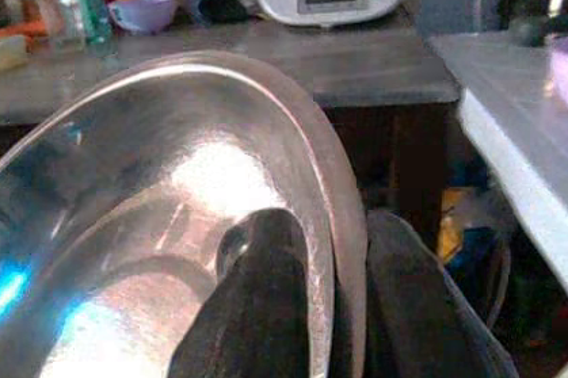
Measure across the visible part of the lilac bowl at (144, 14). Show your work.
Actual size ≈ 12.0 cm
Edge pixels: (111, 14), (174, 14)
Size in pixels = 174 - 111 = 63 px
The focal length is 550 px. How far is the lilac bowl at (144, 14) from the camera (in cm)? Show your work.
Distance = focal length * actual size / size in pixels = 550 * 12.0 / 63 = 104.8 cm
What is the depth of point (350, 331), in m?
0.076
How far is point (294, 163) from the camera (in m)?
0.118
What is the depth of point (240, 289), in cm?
7.2
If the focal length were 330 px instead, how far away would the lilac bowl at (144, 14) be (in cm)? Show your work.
Distance = focal length * actual size / size in pixels = 330 * 12.0 / 63 = 62.9 cm
